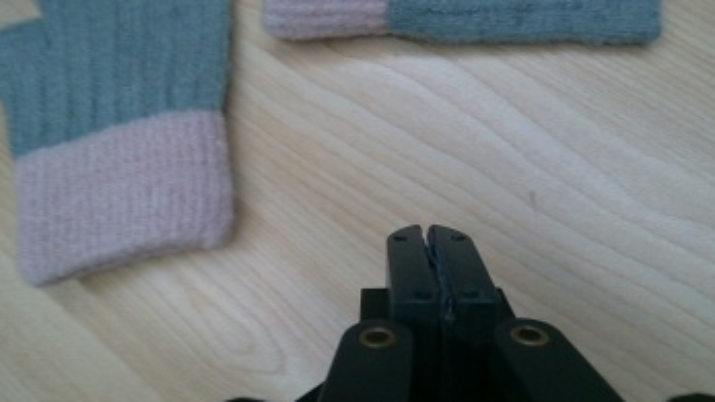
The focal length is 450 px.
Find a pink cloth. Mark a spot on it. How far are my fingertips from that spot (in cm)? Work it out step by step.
Where the fingertips would meet: at (422, 256), depth ≈ 11.2 cm
Pink cloth: at (124, 190), depth ≈ 16.3 cm
Ahead = object depth - fingertip depth = 16.3 - 11.2 = 5.1 cm
Right of the fingertips ≈ -10.5 cm
Down from the fingertips ≈ -2.1 cm
Distance = sqrt(ahead^2 + right^2 + down^2) = sqrt(5.1^2 + (-10.5)^2 + (-2.1)^2) = 11.9 cm
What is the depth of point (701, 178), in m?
0.155
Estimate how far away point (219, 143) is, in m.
0.166
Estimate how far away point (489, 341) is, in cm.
7.5
